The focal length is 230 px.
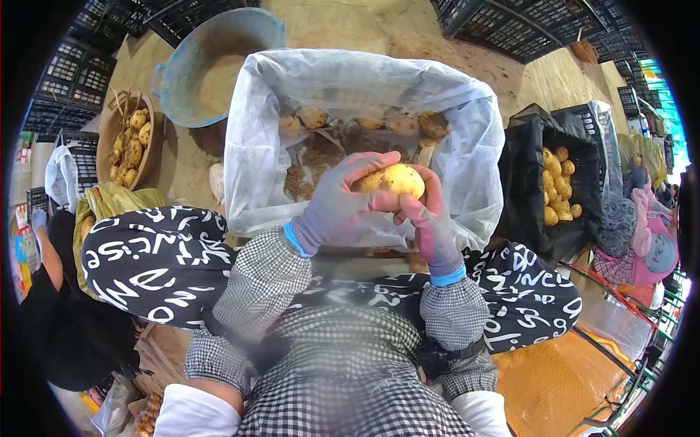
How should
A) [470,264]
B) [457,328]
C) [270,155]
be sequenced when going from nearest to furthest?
[457,328], [270,155], [470,264]

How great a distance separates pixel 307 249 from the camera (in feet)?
0.883

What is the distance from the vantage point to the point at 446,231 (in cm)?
28.9

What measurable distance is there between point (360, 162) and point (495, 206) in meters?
0.295

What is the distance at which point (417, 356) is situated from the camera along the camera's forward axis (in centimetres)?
32.7

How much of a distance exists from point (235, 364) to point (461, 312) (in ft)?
1.045

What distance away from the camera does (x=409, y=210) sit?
0.272m

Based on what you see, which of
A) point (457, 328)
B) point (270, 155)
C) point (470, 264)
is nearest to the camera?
point (457, 328)

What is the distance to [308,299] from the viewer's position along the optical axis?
0.341m

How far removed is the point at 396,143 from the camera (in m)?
0.596

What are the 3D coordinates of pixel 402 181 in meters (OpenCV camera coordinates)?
(0.059, -0.051, 0.271)

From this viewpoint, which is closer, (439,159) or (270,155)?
(270,155)

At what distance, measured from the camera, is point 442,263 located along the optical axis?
300mm

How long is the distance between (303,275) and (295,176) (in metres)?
0.375

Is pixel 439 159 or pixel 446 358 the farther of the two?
pixel 439 159

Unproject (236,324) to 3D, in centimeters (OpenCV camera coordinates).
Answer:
(-15.3, 13.1, 24.1)

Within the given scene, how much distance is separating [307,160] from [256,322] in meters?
0.451

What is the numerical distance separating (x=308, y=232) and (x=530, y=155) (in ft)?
1.869

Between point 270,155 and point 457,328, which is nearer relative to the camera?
point 457,328

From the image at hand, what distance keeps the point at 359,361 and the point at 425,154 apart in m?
0.317

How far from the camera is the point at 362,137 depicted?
0.588 metres

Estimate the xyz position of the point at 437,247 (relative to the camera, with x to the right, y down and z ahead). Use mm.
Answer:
(112, 34, 289)

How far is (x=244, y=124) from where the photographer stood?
0.325 metres
